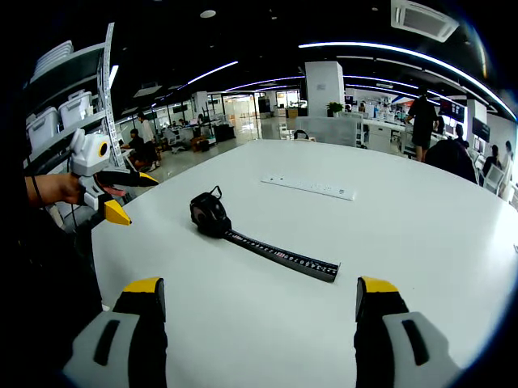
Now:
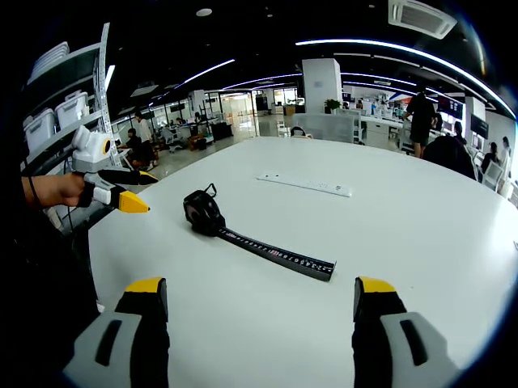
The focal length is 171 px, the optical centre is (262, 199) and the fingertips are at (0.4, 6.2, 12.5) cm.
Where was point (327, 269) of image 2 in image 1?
[332, 270]
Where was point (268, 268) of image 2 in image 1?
[273, 269]
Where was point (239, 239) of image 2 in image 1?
[245, 241]
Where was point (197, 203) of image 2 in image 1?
[203, 205]
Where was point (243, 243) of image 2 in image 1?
[249, 245]
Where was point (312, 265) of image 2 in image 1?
[317, 267]
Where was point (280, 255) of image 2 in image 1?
[286, 257]
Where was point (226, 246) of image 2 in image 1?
[231, 247]
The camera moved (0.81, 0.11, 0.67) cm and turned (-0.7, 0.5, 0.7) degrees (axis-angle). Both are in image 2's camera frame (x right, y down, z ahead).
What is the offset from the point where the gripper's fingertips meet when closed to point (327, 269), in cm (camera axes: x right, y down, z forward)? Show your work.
Match in image 1: (332, 270)
Lens distortion: too large to triangulate
Depth by eye ≈ 22.9 cm
Right of the camera ≈ 9.8 cm
Down from the camera ≈ 10.5 cm
Offset = (right, down, depth) − fingertips = (9.8, 10.5, 22.9) − (0.4, 6.2, 12.5) = (9.4, 4.3, 10.4) cm
Would closing now pinch that exact spot? no
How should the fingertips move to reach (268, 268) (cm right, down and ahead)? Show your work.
Match in image 1: (273, 269)
Lens distortion: small
Corrected for the turn = (273, 269) rotated by (0.7, -0.5, -0.7) degrees = (272, 266)
Parallax in x = 272 − 268 = 4 px, too small to triangulate
Depth by eye ≈ 26.1 cm
Right of the camera ≈ 1.0 cm
Down from the camera ≈ 11.2 cm
Offset = (right, down, depth) − fingertips = (1.0, 11.2, 26.1) − (0.4, 6.2, 12.5) = (0.6, 5.0, 13.6) cm
Would closing now pinch that exact spot? no
